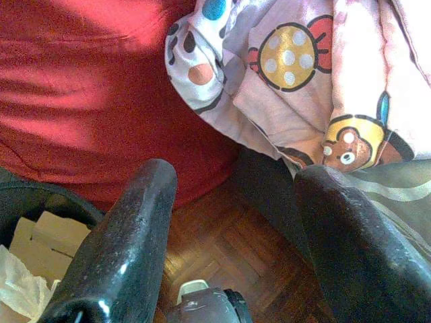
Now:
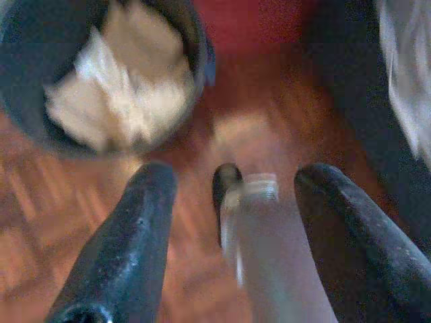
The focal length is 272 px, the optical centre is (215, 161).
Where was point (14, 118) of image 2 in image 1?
out of view
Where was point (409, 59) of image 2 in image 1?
hidden
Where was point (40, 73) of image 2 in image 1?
out of view
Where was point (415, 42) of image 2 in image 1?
hidden
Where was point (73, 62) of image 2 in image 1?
out of view
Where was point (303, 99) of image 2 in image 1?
[250, 238]
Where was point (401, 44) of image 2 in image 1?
hidden
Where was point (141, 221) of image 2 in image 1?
on the gripper
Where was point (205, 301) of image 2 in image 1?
out of view
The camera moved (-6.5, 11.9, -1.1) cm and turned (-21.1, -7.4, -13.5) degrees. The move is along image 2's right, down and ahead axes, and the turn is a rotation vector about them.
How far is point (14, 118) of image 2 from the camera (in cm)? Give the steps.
In image 1: out of view, so can't triangulate
Depth ≈ 39.0 cm
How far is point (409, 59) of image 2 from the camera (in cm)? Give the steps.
In image 1: hidden, so can't triangulate
Depth ≈ 37.4 cm
